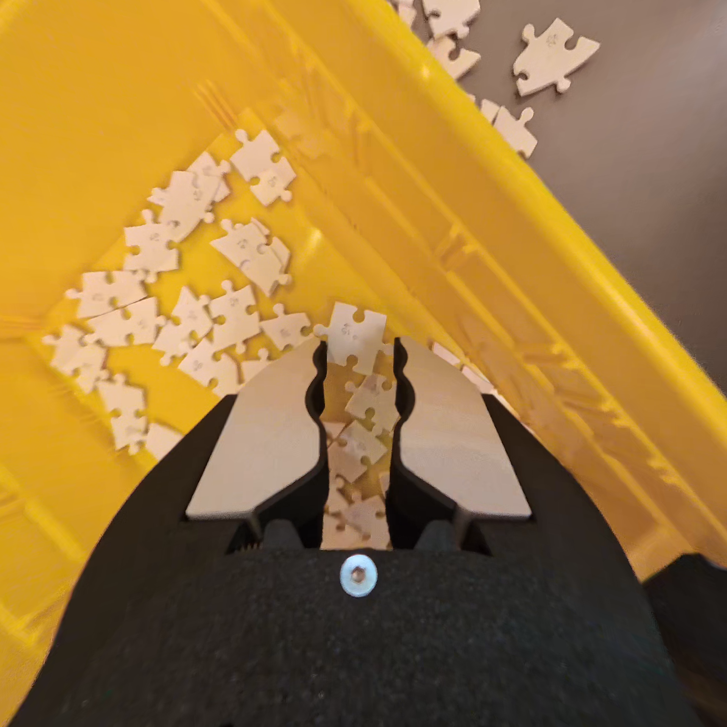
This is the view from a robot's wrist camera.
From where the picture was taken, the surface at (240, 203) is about 16.4cm away.
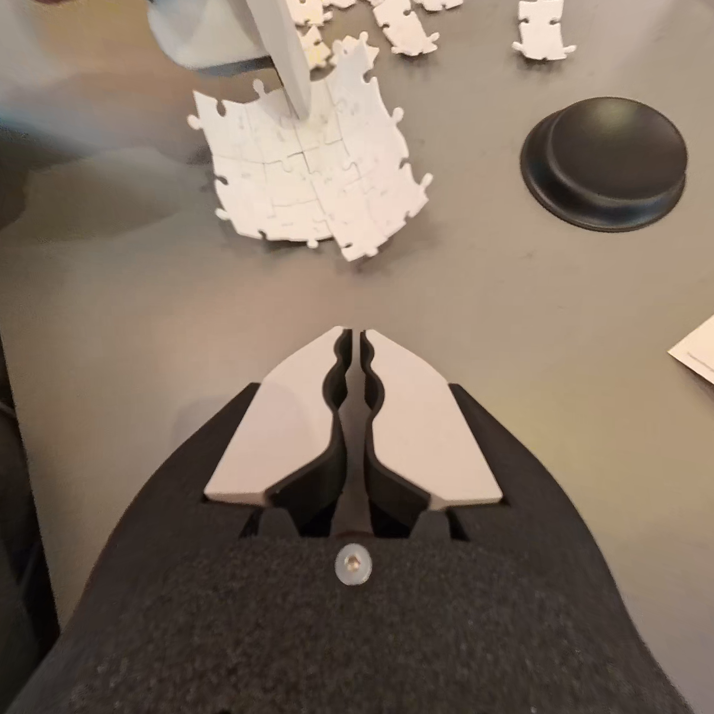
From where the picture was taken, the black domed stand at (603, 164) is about 16.5cm away.
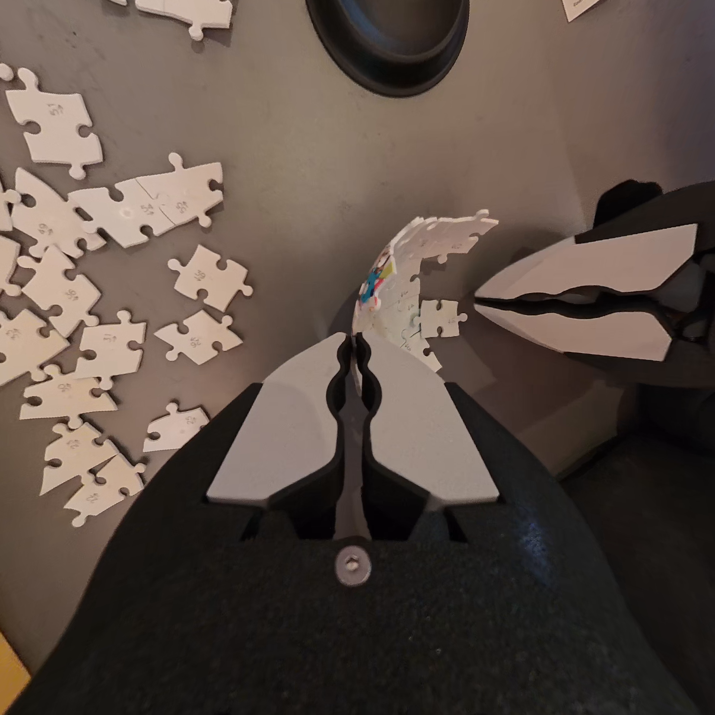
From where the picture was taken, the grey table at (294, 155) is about 16.2cm away.
